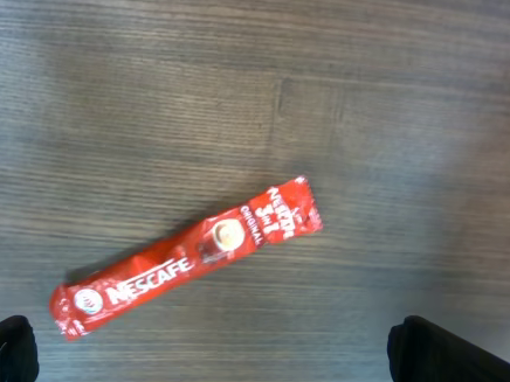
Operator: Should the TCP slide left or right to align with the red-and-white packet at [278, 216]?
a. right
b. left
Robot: a
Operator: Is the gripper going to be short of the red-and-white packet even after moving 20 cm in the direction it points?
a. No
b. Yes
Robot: a
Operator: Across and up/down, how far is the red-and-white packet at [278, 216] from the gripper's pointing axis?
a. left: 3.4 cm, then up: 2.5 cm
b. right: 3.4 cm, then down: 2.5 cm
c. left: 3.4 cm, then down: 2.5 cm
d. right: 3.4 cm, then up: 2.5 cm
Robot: b
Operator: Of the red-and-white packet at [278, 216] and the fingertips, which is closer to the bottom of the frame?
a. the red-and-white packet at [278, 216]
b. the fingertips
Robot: b
